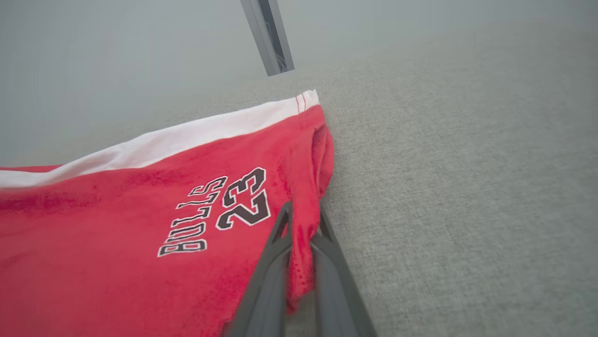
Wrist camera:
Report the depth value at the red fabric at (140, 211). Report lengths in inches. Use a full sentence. The distance from the camera to the red fabric at (140, 211) is 5.7 inches.
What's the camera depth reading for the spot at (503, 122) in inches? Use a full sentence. Looking through the camera, the spot at (503, 122) is about 5.5 inches away.
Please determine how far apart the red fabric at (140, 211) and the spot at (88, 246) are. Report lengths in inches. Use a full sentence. The red fabric at (140, 211) and the spot at (88, 246) are 1.3 inches apart.
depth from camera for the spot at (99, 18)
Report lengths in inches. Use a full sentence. Measured from the camera, the spot at (99, 18) is 18.4 inches away.
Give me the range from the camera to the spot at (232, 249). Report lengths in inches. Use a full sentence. The spot at (232, 249) lies at roughly 4.2 inches from the camera.
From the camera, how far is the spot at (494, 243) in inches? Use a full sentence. Seen from the camera, the spot at (494, 243) lies at a depth of 3.7 inches.
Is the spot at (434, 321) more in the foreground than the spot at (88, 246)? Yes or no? yes
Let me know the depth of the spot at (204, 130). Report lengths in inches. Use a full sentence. The photo places the spot at (204, 130) at a depth of 7.0 inches.
